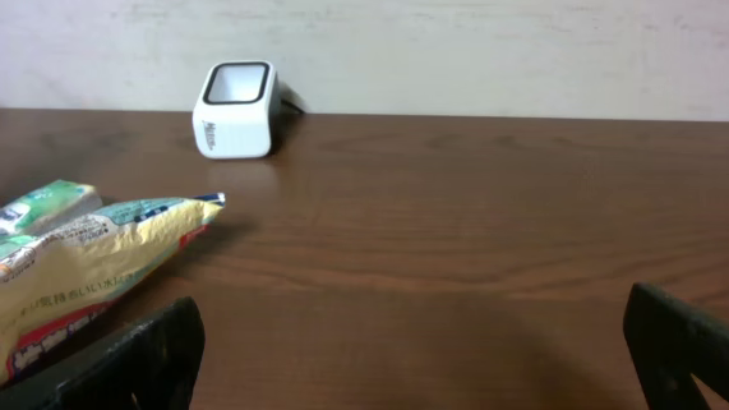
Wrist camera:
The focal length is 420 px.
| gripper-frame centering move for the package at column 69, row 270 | 20.4 cm to the left, 8.3 cm down |
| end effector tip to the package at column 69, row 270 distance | 25.6 cm |
